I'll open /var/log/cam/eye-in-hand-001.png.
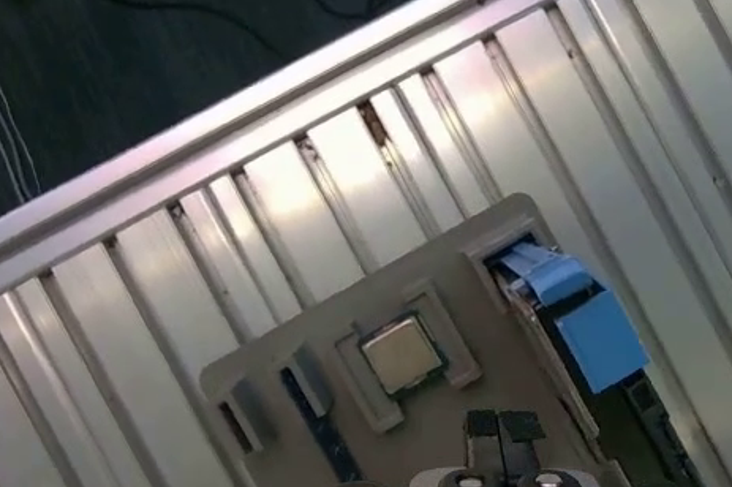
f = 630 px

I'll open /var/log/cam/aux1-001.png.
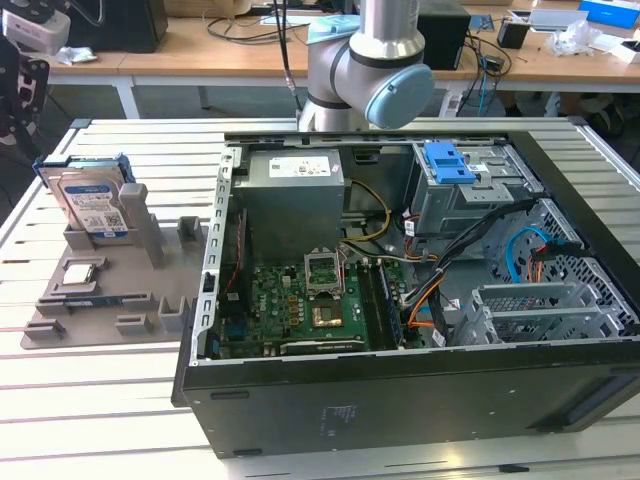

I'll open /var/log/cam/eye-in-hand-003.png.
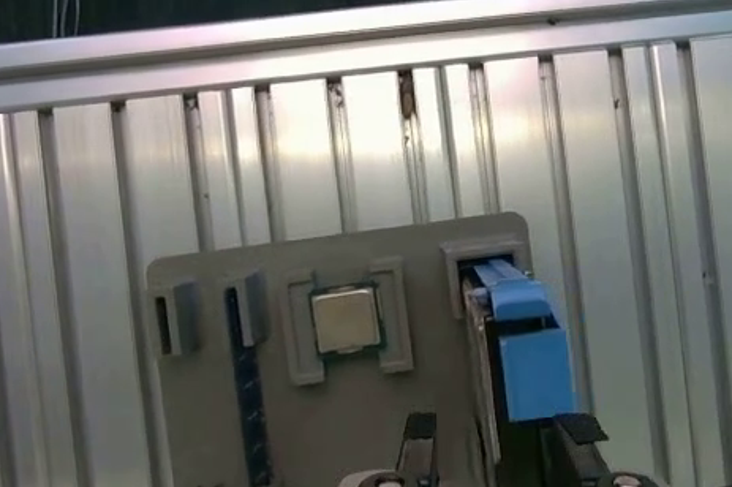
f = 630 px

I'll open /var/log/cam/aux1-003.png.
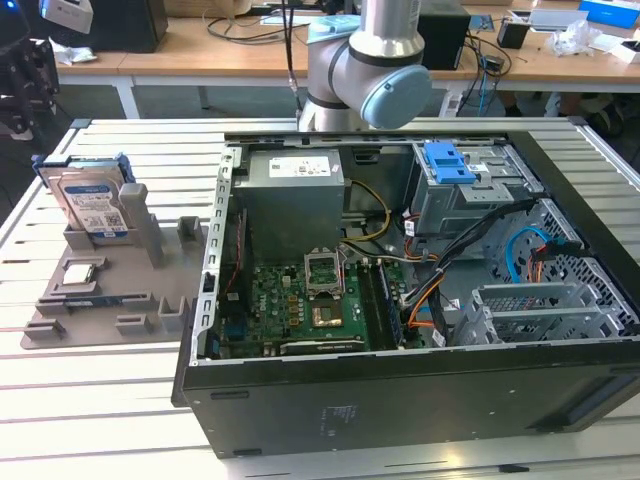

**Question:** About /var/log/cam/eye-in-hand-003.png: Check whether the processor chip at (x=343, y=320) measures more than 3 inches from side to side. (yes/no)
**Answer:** no

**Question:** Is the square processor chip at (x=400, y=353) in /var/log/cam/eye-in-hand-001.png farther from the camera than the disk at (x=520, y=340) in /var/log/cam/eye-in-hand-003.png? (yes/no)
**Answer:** yes

